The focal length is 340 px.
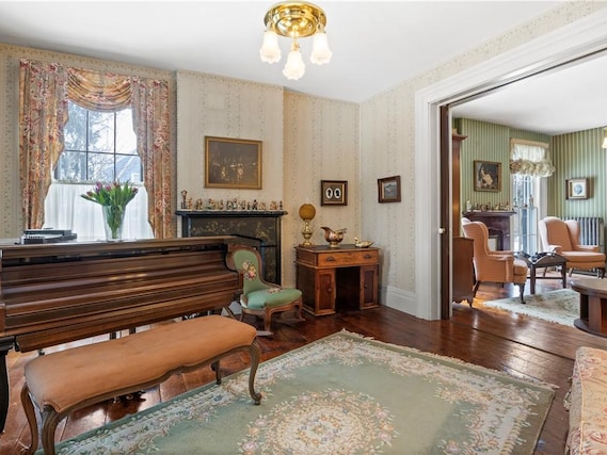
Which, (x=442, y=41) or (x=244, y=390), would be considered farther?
(x=442, y=41)

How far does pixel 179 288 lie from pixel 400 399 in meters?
1.60

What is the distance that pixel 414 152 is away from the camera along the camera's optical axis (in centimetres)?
416

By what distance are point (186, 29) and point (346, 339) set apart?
3.24 m

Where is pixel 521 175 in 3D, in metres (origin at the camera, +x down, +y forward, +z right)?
(-1.12, 7.41, 4.67)

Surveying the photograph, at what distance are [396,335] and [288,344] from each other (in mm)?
1105

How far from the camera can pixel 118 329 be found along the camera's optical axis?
6.51 ft

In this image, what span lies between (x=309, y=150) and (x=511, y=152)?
4.70 m

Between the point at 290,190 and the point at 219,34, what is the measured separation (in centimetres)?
212

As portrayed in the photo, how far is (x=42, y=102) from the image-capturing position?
3340 millimetres

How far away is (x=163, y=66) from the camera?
3.89 meters

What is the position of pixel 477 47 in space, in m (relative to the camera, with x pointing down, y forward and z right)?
(-1.78, 3.39, 1.71)

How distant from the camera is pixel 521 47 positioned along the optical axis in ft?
9.78

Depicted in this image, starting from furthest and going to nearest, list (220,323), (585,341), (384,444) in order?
(585,341)
(220,323)
(384,444)

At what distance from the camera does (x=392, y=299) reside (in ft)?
14.9

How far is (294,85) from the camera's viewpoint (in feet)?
14.8

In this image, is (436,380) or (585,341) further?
(585,341)

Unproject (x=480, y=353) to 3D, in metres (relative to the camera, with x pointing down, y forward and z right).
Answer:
(1.09, 2.98, 1.53)

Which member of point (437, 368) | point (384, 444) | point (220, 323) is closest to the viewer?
point (384, 444)

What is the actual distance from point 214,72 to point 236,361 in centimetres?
325

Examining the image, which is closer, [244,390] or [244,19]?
[244,390]

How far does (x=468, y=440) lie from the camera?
5.90 feet

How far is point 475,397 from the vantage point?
7.27ft
